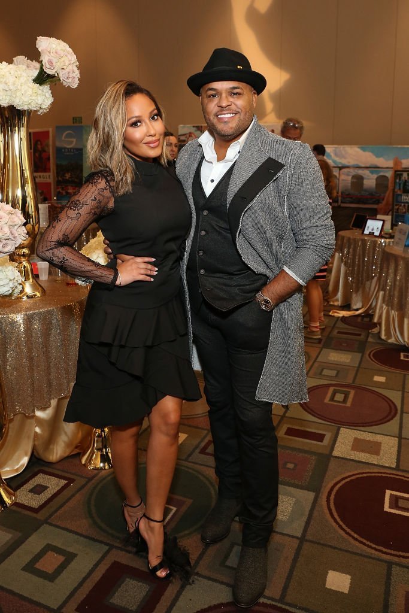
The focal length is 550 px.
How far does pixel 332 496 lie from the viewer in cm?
251

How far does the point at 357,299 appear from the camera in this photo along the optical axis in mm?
5820

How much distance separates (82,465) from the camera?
2764 mm

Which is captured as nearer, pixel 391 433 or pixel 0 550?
pixel 0 550

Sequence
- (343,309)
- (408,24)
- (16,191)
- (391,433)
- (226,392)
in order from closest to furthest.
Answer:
(226,392), (16,191), (391,433), (343,309), (408,24)

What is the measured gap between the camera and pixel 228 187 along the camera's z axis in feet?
5.91

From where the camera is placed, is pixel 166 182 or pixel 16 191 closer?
pixel 166 182

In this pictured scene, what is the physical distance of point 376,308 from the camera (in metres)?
5.17

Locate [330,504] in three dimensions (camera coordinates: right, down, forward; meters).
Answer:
(0.56, 0.87, 2.45)

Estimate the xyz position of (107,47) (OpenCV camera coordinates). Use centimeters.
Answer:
(-173, -461, 988)

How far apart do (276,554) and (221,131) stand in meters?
1.56

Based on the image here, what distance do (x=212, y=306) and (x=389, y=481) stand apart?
139 cm

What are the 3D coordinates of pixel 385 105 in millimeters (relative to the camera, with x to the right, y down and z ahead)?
(2562, -2845, 7836)

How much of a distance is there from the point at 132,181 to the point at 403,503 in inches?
71.4

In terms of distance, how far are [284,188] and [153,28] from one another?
29.1ft

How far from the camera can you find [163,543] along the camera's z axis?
2.05 meters

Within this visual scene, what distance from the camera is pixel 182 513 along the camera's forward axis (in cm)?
237

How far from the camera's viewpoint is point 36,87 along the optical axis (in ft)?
7.64

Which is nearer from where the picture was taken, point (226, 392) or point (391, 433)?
point (226, 392)

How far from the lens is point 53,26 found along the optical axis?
10.4 meters

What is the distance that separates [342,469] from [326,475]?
0.35ft

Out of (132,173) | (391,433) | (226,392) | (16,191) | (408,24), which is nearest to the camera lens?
(132,173)

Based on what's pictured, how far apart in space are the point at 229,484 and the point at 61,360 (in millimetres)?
934
